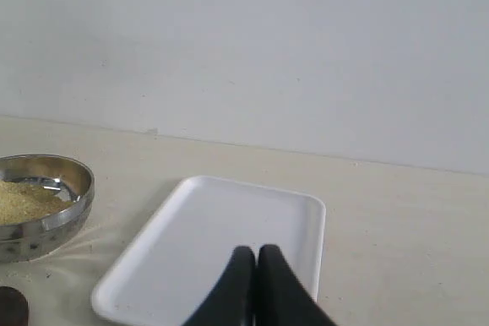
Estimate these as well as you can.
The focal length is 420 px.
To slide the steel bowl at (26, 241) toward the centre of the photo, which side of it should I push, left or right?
left
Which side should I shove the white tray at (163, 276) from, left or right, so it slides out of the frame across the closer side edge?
right
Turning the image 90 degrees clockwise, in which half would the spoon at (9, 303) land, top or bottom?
top
